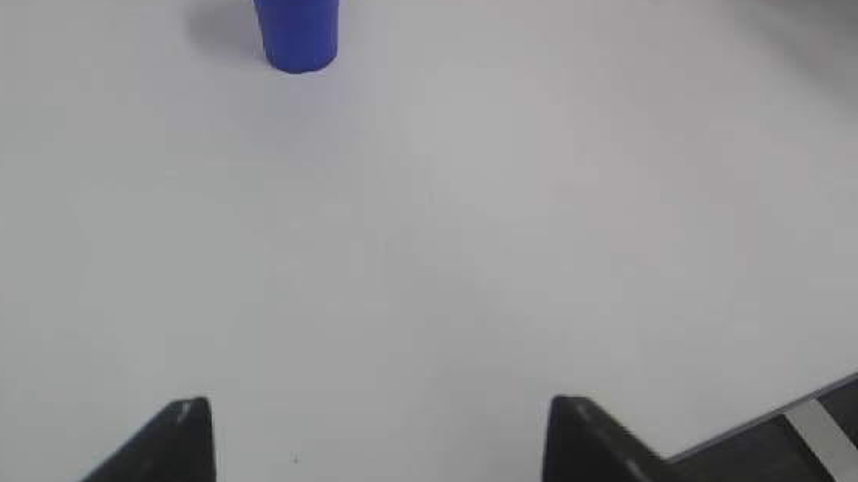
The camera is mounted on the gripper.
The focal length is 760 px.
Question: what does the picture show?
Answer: it shows a gripper's view over a light tabletop with a blue, cup-like object partly cut off at the top.

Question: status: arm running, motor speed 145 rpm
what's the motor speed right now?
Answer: the motor speed is 145 rpm.

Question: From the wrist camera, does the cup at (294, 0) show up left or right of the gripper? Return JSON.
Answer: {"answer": "left"}

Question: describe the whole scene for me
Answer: a mostly bare, pale table fills the view, with the lower part of a blue, cup-like object at the top edge. two dark gripper fingers poke in from the bottom, and a dark floor with a light strip shows in the lower right corner.

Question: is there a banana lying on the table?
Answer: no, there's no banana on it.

